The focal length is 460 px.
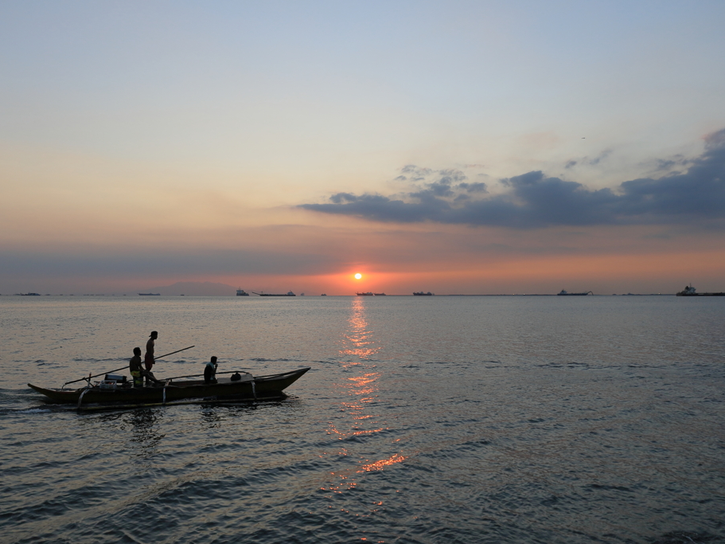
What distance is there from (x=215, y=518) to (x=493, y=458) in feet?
31.2

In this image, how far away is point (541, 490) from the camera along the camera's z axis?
1374 cm

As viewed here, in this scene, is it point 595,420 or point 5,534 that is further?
point 595,420

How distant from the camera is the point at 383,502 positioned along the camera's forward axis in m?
13.0

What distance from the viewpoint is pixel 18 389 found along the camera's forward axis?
27.8 m

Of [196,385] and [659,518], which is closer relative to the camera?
[659,518]

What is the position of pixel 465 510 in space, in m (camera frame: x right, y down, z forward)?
(2.79, 6.48, 12.48)

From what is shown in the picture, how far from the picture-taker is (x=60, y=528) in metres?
11.3

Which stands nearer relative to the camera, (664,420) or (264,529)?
(264,529)

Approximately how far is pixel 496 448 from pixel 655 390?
16.9 meters

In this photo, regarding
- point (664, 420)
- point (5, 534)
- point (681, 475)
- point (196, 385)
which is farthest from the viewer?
point (196, 385)

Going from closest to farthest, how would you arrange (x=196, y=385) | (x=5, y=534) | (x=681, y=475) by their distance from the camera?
(x=5, y=534), (x=681, y=475), (x=196, y=385)

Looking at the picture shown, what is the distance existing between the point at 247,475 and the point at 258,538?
13.5 ft

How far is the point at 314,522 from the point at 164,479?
5.78 metres

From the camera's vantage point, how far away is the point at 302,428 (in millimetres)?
20324

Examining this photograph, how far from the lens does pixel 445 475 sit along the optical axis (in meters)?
14.8

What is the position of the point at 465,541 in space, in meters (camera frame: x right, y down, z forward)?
(2.46, 6.43, 10.95)

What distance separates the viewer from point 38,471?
1499 centimetres

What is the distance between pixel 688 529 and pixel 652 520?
30.6 inches

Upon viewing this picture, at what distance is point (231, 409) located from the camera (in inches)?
955

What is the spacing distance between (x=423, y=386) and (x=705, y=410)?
48.6 feet

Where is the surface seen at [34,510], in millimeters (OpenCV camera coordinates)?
(-8848, 6438, 12280)

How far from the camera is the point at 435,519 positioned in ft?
39.1
